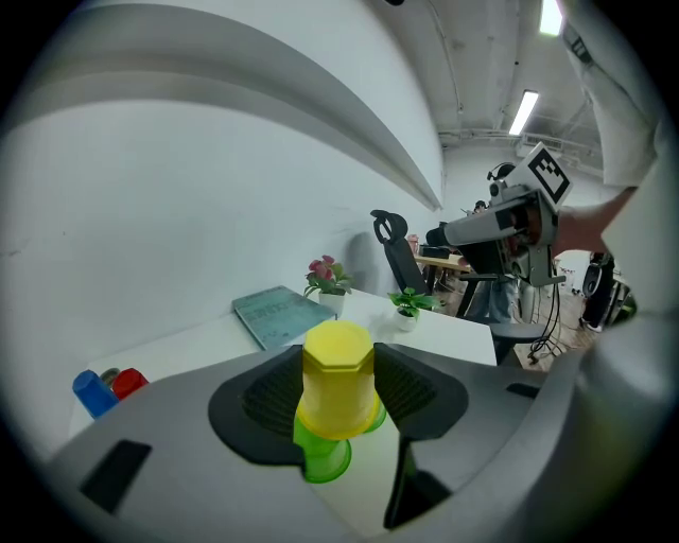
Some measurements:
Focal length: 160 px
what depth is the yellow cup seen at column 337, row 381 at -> Approx. 84 millimeters
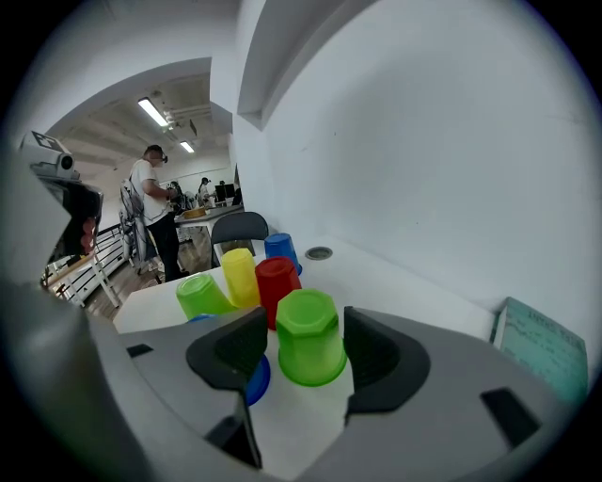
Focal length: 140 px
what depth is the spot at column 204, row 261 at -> Approx. 2044 millimeters
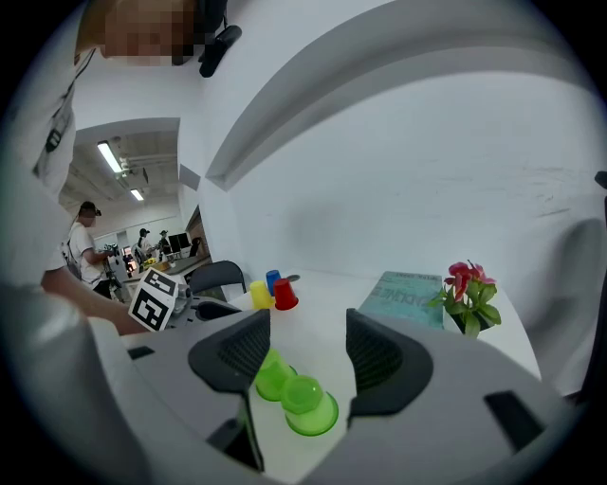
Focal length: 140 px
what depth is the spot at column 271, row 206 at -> Approx. 718 millimeters
